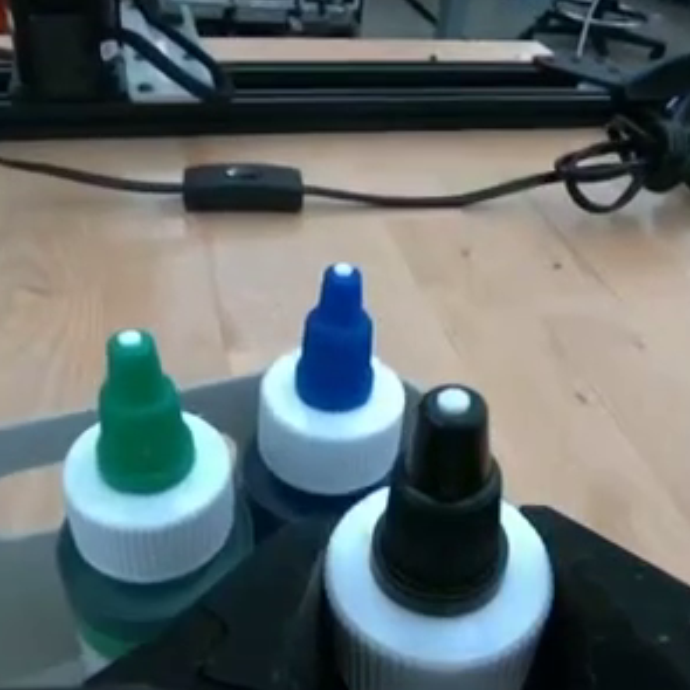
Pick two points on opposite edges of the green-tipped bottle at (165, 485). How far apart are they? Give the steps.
Real size ≈ 2.6 cm
Endpoints: (67, 511), (230, 469)
Size in the image = √((230 - 67)² + (511 - 469)²) = 168 px
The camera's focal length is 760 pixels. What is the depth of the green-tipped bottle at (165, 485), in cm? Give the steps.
Distance = focal length · real size / size in the image = 760 · 2.6 / 168 = 11.8 cm
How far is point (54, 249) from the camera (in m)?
0.347
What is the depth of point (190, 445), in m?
0.124
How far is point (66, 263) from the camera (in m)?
0.340
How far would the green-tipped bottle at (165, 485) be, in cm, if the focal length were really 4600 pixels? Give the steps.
Distance = focal length · real size / size in the image = 4600 · 2.6 / 168 = 71.2 cm
